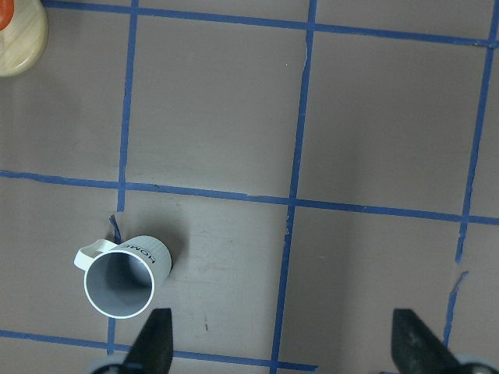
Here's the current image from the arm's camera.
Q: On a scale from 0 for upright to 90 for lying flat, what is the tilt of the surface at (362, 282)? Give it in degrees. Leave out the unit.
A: 90
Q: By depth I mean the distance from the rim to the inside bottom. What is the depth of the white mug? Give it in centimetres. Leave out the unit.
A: 9.6
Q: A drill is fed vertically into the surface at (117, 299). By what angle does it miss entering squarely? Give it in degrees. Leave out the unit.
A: 89
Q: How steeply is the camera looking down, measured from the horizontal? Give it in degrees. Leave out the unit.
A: 85
